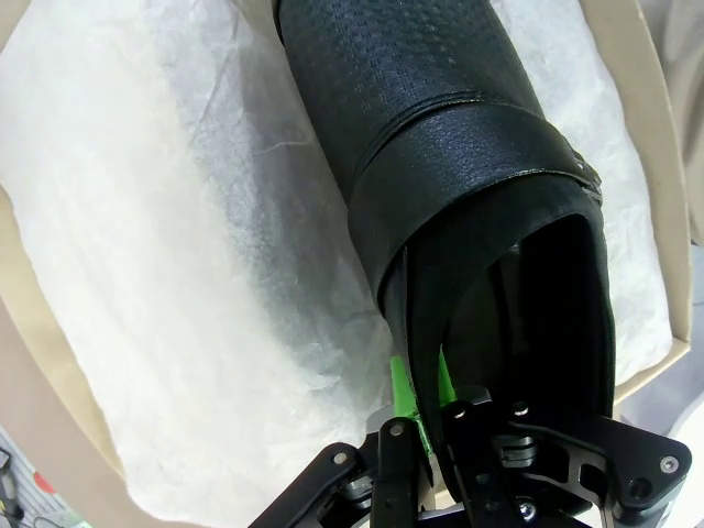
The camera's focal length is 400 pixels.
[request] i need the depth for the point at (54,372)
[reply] 0.229 m.
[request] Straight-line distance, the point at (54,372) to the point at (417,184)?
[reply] 0.290 m.
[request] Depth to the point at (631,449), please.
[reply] 0.073 m.
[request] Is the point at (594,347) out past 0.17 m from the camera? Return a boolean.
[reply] False
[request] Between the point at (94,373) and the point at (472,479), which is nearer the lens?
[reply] The point at (472,479).
